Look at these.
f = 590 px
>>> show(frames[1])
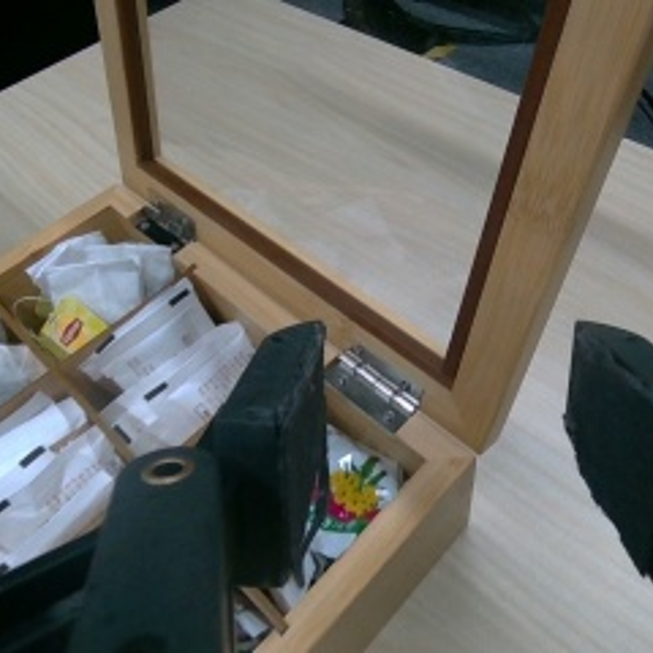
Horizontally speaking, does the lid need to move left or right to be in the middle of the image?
left
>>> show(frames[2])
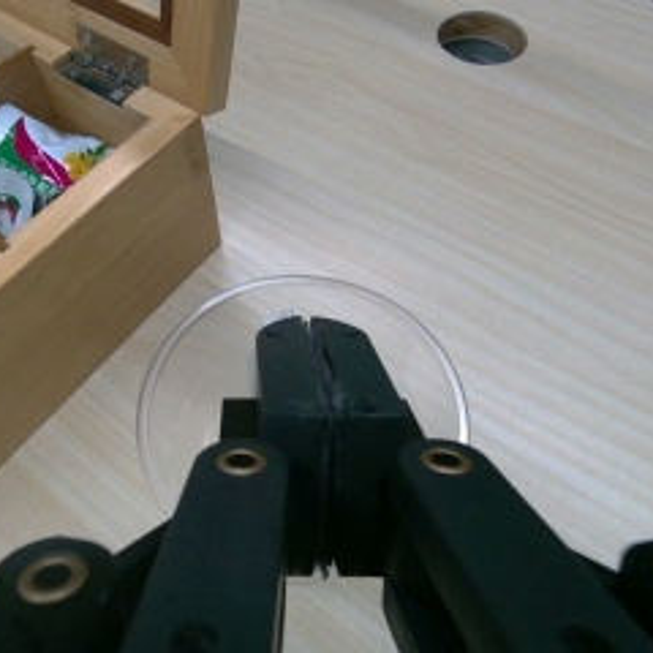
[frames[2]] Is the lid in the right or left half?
left
